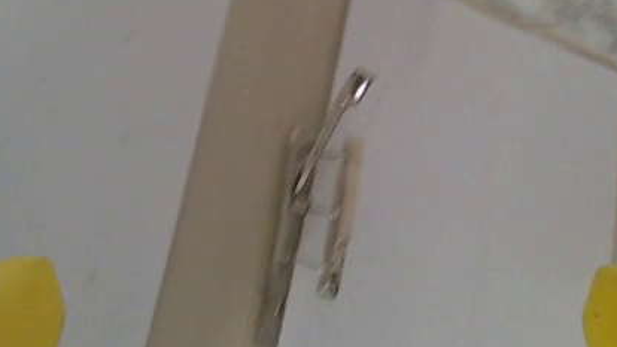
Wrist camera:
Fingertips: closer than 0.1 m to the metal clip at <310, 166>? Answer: no
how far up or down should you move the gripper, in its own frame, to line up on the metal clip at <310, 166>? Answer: 0.087 m down
